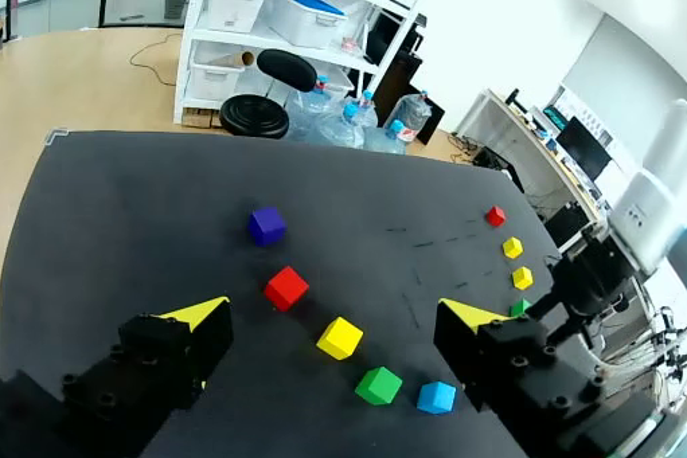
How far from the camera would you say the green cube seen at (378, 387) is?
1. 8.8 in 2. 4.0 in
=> 1
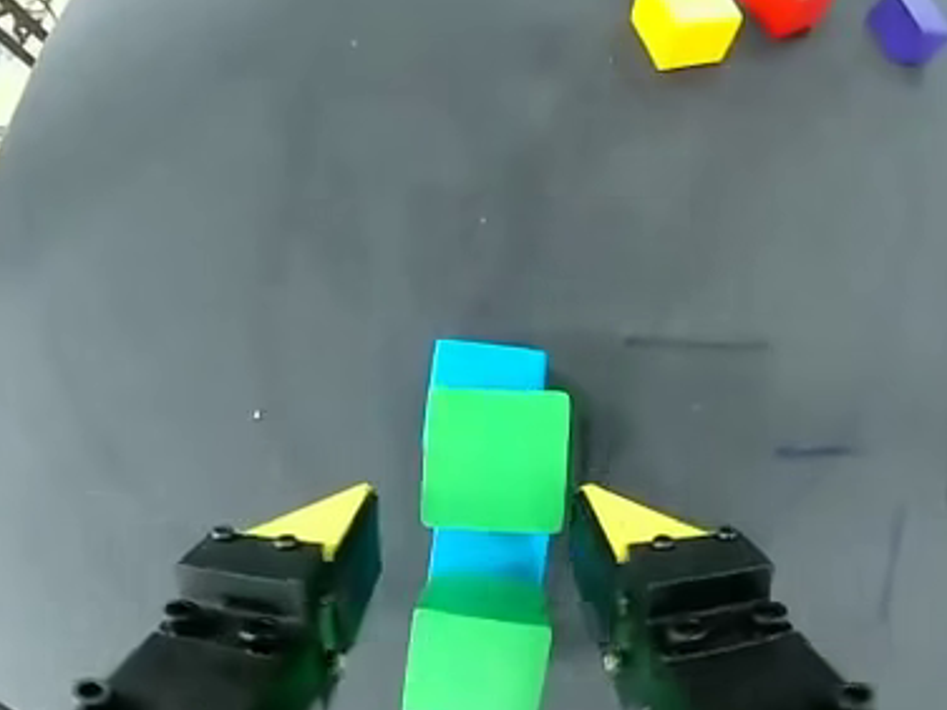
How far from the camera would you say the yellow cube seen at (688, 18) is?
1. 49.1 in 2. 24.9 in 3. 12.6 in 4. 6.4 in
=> 4
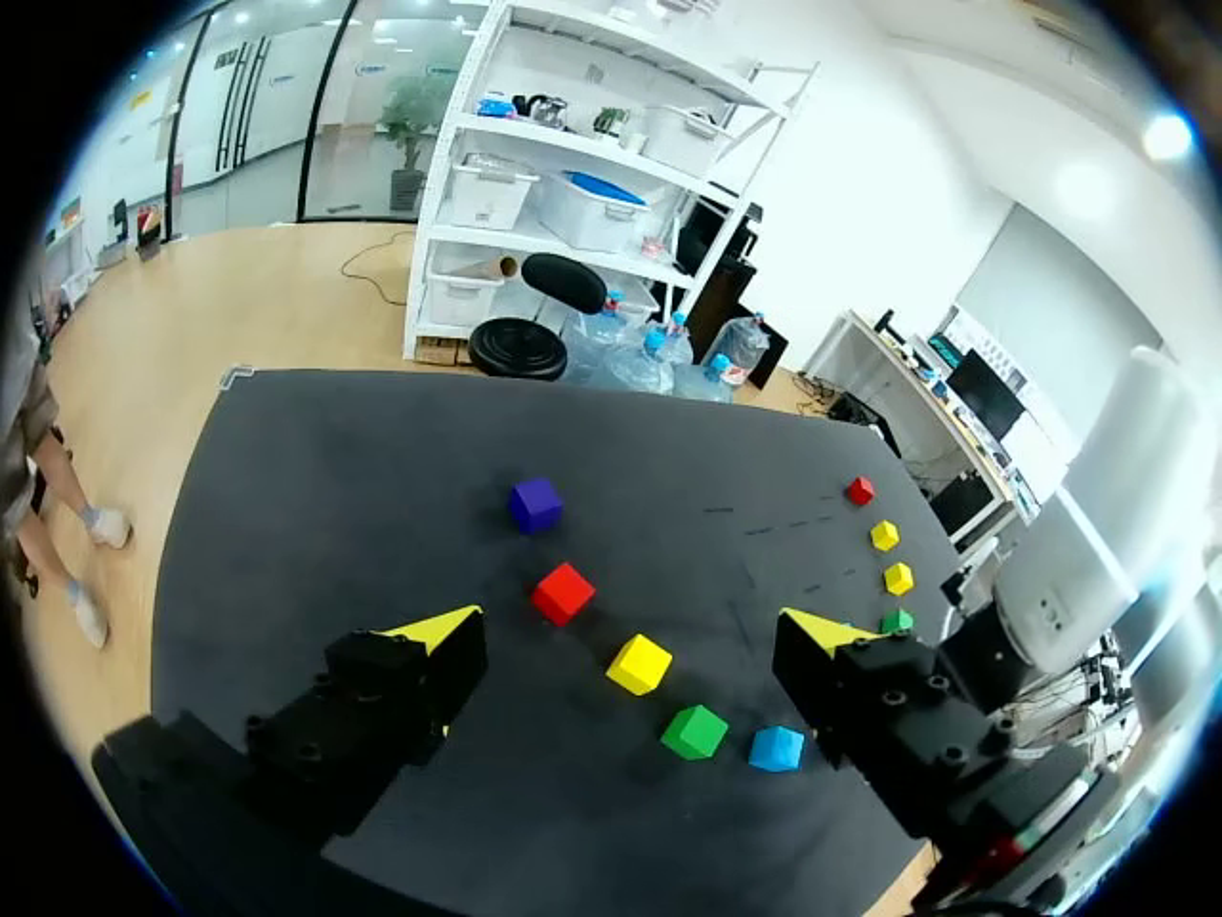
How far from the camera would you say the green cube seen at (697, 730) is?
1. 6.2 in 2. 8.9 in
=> 2
